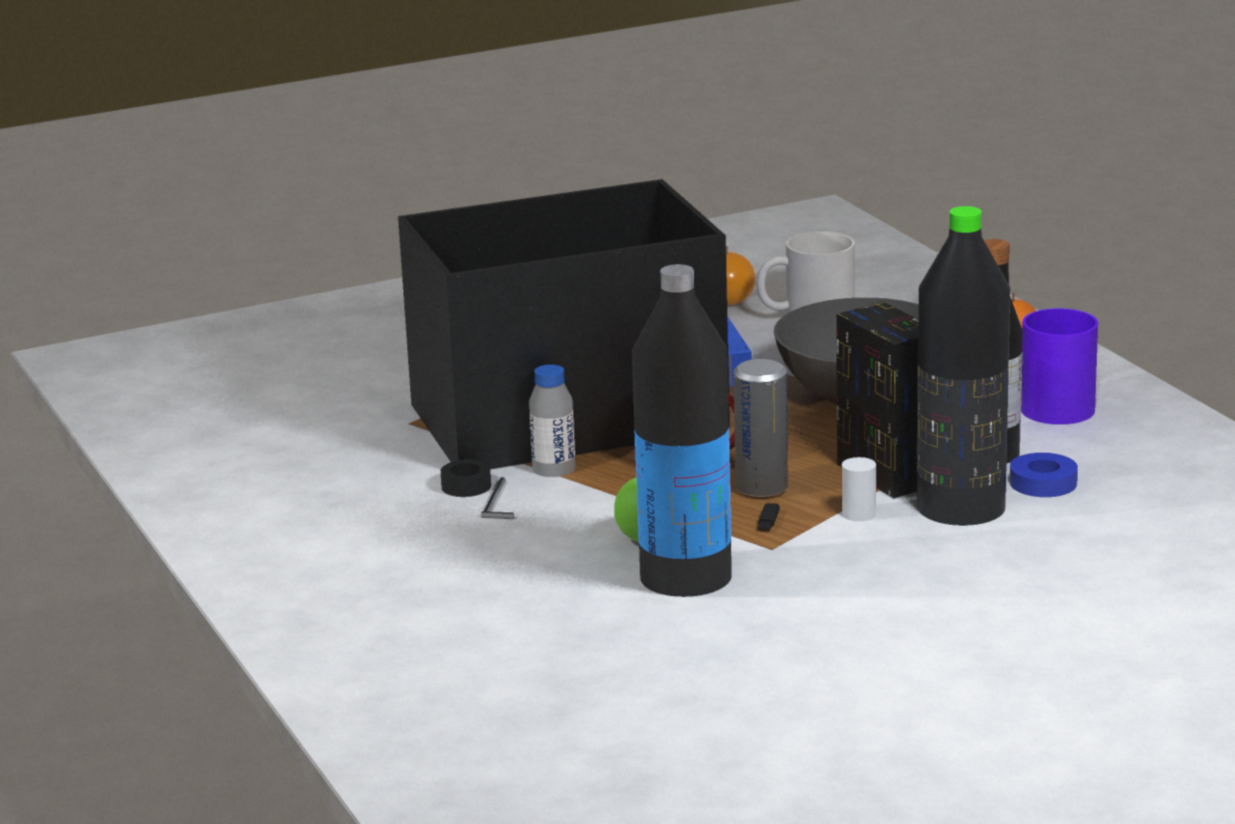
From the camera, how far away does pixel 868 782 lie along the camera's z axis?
2.286m

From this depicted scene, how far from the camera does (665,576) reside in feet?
8.535

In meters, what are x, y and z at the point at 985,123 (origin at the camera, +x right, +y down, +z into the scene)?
(0.916, -0.717, 6.897)

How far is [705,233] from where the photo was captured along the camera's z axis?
2.915 metres

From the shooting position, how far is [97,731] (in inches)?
167.12

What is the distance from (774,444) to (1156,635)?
45.9cm

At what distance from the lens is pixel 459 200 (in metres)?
6.502

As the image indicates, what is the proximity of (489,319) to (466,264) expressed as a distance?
0.643 ft

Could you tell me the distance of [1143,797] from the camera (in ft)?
7.378

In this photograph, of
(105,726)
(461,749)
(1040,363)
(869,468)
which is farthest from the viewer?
(105,726)

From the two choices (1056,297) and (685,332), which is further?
(1056,297)

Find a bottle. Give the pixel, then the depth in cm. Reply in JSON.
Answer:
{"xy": [682, 445], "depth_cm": 254.3}

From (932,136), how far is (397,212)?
1.358 metres

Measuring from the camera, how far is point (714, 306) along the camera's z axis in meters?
2.900

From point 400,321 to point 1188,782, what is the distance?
4.317 ft

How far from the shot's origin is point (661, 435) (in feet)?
8.346

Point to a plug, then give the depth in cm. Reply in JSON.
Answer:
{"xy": [768, 516], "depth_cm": 273.7}

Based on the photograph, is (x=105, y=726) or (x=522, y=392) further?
(x=105, y=726)

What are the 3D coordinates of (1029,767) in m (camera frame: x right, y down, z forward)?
(0.341, 0.295, 2.298)
